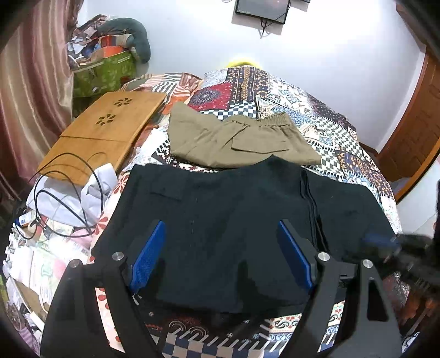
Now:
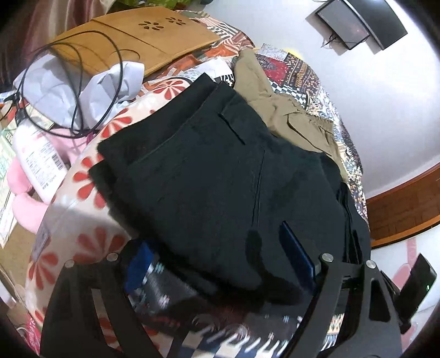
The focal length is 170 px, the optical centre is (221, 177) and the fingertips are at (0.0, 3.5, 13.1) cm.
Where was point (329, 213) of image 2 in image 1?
[275, 218]
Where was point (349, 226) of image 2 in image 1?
[313, 214]
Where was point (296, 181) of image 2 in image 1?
[233, 207]
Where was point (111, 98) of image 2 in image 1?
[100, 199]
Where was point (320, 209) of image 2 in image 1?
[262, 219]
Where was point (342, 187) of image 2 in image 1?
[304, 176]
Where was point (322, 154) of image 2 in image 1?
[270, 158]
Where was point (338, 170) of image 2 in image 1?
[291, 163]
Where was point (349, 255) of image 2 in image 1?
[317, 244]
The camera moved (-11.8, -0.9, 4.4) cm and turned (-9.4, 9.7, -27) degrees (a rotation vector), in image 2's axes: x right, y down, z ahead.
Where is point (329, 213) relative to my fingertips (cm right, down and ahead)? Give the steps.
Same point in image 1: (275, 218)
Lens distortion: too large to triangulate
Estimated depth ~ 17.3 cm
Right of the camera ~ 13.1 cm
Down from the camera ~ 4.3 cm
From the fingertips = (right, down, depth) - fingertips = (13.1, 4.3, 17.3) - (0.0, 3.5, 13.1) = (13.1, 0.8, 4.2) cm
Would the fingertips close on that exact spot? no
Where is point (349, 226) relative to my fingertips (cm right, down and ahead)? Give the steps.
Same point in image 1: (313, 214)
Lens distortion: too large to triangulate
Estimated depth ~ 18.3 cm
Right of the camera ~ 18.2 cm
Down from the camera ~ 6.9 cm
From the fingertips = (right, down, depth) - fingertips = (18.2, 6.9, 18.3) - (0.0, 3.5, 13.1) = (18.2, 3.4, 5.2) cm
Would the fingertips close on that exact spot? no
